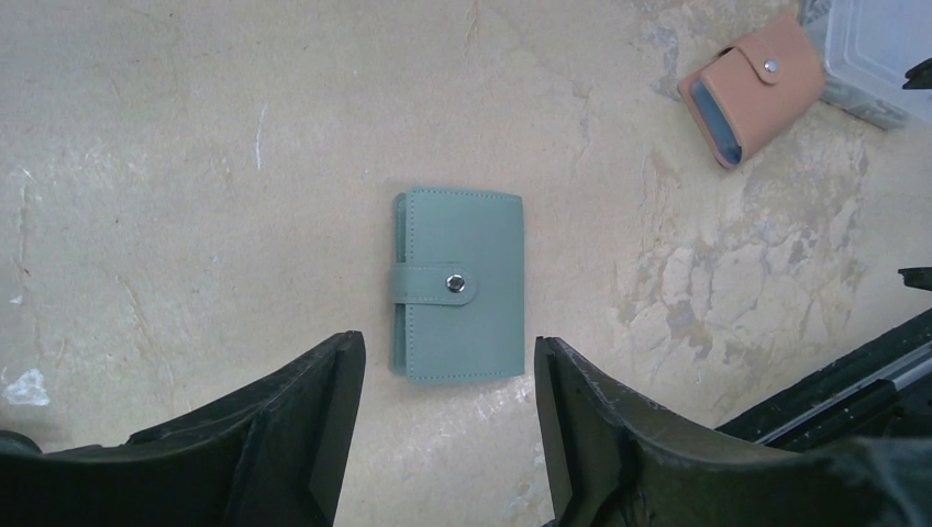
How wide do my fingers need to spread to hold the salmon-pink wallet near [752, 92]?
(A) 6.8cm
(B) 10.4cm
(B) 10.4cm
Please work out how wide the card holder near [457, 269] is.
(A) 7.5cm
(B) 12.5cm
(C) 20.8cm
(A) 7.5cm
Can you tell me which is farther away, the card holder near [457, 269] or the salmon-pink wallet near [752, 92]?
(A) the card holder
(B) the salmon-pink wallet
(B) the salmon-pink wallet
